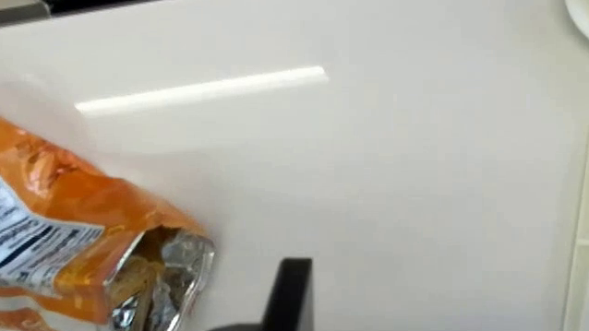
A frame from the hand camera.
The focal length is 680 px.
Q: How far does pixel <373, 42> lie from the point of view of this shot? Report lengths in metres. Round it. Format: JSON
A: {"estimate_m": 0.32}
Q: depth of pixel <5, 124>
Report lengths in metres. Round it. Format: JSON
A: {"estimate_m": 0.32}
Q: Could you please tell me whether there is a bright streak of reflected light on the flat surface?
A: Yes, there is.
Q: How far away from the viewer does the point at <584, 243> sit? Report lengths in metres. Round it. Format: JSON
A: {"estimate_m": 0.34}
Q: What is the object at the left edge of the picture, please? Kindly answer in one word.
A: Bag
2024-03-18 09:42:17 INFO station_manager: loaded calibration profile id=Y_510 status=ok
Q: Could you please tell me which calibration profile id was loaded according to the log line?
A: The calibration profile id that was loaded is Y_510.
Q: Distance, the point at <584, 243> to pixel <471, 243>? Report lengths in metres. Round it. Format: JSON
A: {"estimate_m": 0.06}
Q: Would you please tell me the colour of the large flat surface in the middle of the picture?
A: White or pale grey
